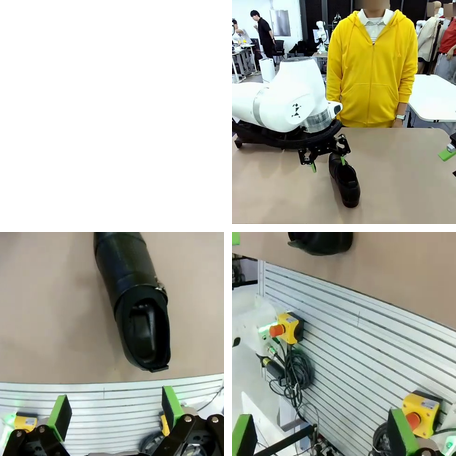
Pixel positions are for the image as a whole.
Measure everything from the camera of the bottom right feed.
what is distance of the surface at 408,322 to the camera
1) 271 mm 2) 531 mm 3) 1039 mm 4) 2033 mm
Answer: 2) 531 mm
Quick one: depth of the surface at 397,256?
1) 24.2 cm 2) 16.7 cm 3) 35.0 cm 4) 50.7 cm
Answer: 3) 35.0 cm
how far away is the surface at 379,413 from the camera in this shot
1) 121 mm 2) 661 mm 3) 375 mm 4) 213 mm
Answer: 2) 661 mm
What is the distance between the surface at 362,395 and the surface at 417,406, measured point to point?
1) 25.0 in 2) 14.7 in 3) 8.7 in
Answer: 3) 8.7 in
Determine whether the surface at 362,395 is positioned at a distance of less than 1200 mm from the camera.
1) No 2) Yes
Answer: 2) Yes
